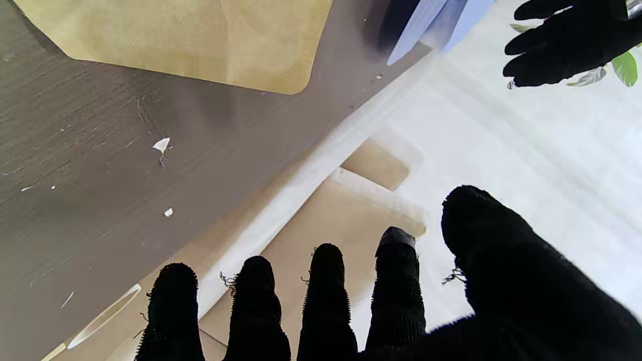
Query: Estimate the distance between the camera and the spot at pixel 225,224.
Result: around 0.548 meters
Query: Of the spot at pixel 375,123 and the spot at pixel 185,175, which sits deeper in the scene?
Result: the spot at pixel 375,123
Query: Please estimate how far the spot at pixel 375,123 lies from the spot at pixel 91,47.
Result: around 0.546 meters
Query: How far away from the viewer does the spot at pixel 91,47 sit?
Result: around 0.111 meters
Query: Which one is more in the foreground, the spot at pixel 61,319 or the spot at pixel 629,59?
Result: the spot at pixel 61,319
